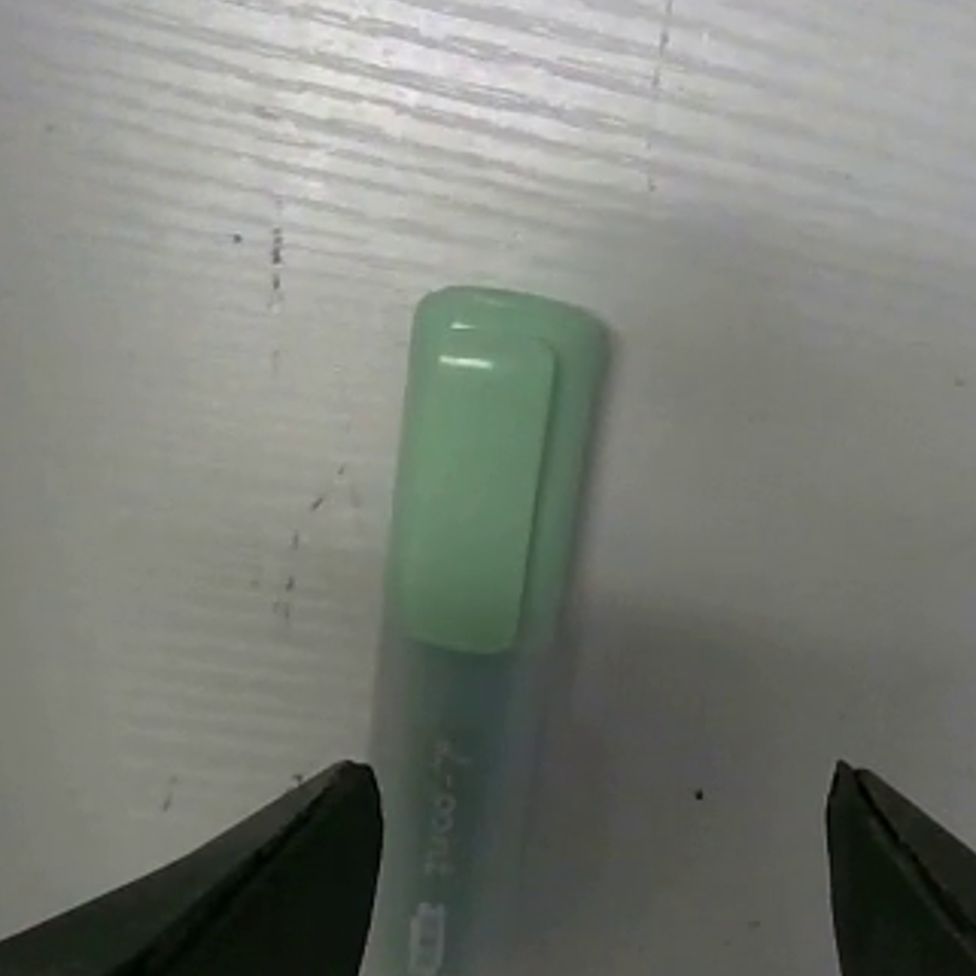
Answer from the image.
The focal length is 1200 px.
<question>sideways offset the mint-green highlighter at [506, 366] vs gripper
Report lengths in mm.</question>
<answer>Left 12 mm</answer>
